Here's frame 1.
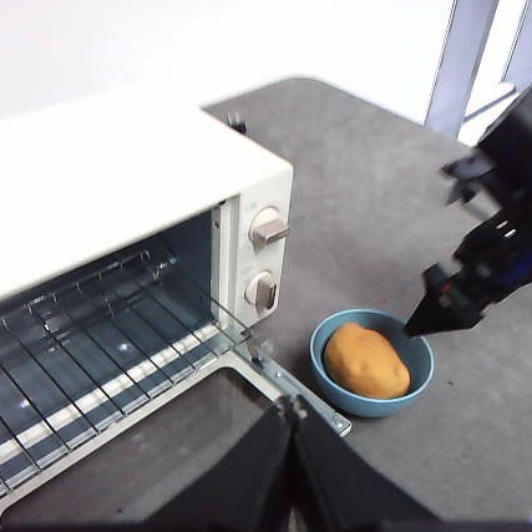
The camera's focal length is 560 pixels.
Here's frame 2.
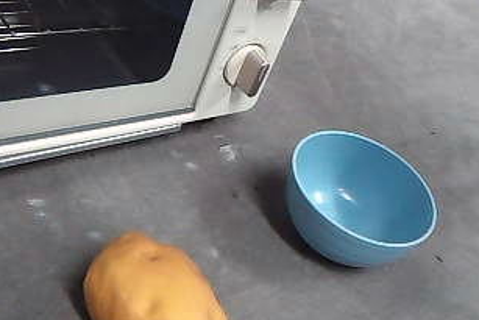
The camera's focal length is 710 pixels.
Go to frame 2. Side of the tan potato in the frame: left.
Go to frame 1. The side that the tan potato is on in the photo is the right.
